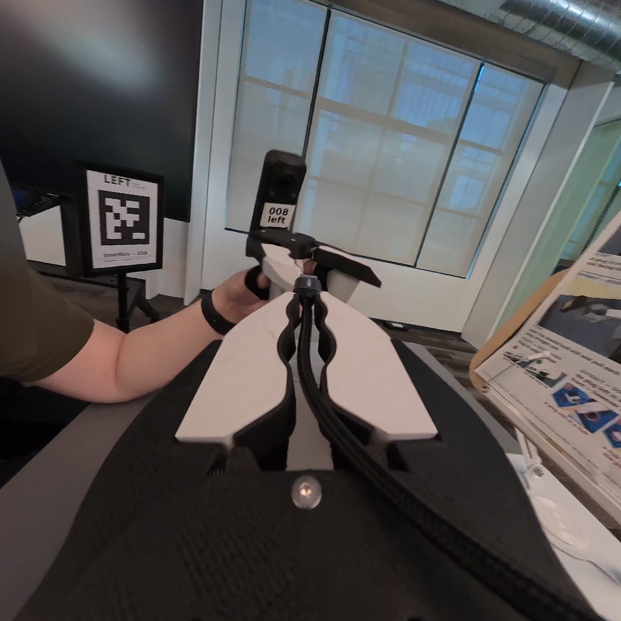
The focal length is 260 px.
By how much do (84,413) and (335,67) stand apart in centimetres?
324.2

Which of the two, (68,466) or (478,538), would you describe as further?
(68,466)

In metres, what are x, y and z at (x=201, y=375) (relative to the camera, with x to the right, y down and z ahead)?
(-0.034, 0.020, 0.081)

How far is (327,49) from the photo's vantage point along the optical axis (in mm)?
2391

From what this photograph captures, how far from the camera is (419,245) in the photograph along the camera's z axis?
10.117ft

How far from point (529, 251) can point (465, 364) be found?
4.505 ft

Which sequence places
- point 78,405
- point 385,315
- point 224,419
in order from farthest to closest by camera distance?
1. point 385,315
2. point 78,405
3. point 224,419

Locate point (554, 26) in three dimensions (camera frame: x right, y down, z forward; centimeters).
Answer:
(175.7, -204.6, 187.6)

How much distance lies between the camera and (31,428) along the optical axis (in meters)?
0.468

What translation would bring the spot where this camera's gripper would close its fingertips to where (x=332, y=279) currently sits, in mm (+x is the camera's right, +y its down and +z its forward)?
(25, -27, 143)

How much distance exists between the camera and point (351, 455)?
2.32 inches

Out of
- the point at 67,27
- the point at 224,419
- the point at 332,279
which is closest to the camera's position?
the point at 224,419

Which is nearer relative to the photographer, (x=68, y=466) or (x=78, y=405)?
(x=68, y=466)

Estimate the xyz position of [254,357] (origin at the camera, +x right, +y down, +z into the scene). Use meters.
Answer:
(-0.019, 0.016, 0.087)

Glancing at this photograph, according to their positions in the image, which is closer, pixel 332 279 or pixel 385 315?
pixel 332 279

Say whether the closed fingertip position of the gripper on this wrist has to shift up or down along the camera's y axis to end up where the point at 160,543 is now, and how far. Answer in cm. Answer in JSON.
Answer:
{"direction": "down", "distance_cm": 4.6}

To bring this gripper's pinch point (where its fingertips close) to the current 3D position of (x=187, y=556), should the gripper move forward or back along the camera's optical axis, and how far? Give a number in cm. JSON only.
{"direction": "back", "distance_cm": 10.3}

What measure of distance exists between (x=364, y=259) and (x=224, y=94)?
2.083 metres

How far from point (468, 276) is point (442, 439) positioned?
146.29 inches

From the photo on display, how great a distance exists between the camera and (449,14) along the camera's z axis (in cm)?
226.4

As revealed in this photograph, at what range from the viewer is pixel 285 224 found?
32.3 centimetres

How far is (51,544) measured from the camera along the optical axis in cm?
24.1

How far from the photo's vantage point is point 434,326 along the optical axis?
3.390 metres

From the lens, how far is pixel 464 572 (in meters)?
0.041

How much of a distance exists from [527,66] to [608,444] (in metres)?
3.772

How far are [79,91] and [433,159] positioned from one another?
9.628ft

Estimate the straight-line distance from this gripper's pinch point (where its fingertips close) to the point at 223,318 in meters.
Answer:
0.242
